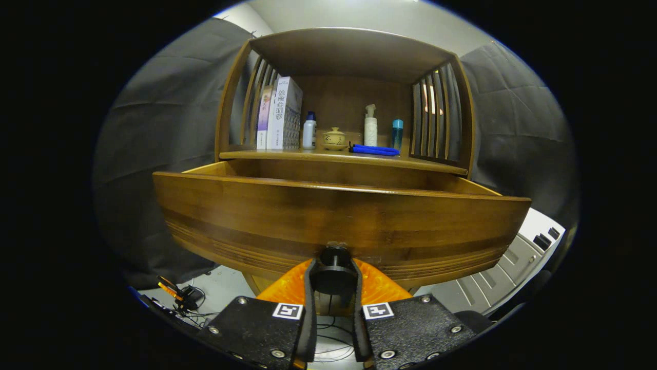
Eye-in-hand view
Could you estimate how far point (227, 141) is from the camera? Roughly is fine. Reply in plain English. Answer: The depth is 29cm.
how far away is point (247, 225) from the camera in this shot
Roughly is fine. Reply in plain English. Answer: 15cm, roughly.
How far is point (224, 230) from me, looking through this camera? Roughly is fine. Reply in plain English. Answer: That's 15cm.
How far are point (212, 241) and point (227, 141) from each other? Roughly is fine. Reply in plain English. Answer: About 24cm apart.
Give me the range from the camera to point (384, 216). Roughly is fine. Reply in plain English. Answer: Approximately 13cm.
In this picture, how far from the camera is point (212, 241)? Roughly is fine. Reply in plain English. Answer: The depth is 16cm.
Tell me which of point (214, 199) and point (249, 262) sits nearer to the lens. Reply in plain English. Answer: The closer one is point (214, 199).
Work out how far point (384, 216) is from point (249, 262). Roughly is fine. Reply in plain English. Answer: Just about 16cm.
